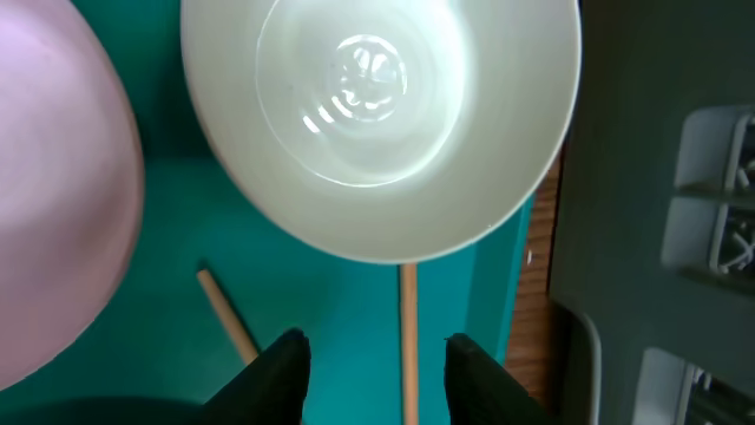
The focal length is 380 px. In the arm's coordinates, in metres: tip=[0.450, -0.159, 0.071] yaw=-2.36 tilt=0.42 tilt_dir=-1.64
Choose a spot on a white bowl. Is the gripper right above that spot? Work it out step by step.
White bowl: at (378, 118)
Going straight down, the gripper lands at: (322, 263)
Error right in the picture: about 0.024 m
Error up in the picture: about 0.059 m
Picture right, in the arm's axes = (cos(yaw), sin(yaw)) = (cos(-2.36), sin(-2.36)) = (-0.710, -0.704)
Picture up, in the arm's axes = (-sin(yaw), cos(yaw)) = (0.704, -0.710)
Move = error right * picture right + error up * picture up = 0.024 * (-0.710, -0.704) + 0.059 * (0.704, -0.710) = (0.024, -0.059) m
Target = tip + move = (0.450, -0.159) + (0.024, -0.059) = (0.474, -0.218) m
Length of the move = sqrt(0.024^2 + (-0.059)^2) = 0.064 m
Lined up (within 0.02 m)? 0.064 >= 0.02, so no
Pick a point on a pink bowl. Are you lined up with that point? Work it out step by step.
Pink bowl: at (59, 213)
Going straight down, the gripper lands at: (322, 263)
Error right in the picture: about -0.089 m
Error up in the picture: about 0.027 m
Picture right, in the arm's axes = (cos(yaw), sin(yaw)) = (cos(-2.36), sin(-2.36)) = (-0.710, -0.704)
Picture up, in the arm's axes = (-sin(yaw), cos(yaw)) = (0.704, -0.710)
Move = error right * picture right + error up * picture up = -0.089 * (-0.710, -0.704) + 0.027 * (0.704, -0.710) = (0.082, 0.043) m
Target = tip + move = (0.450, -0.159) + (0.082, 0.043) = (0.532, -0.116) m
Length of the move = sqrt(0.082^2 + 0.043^2) = 0.093 m
Lined up (within 0.02 m)? 0.093 >= 0.02, so no
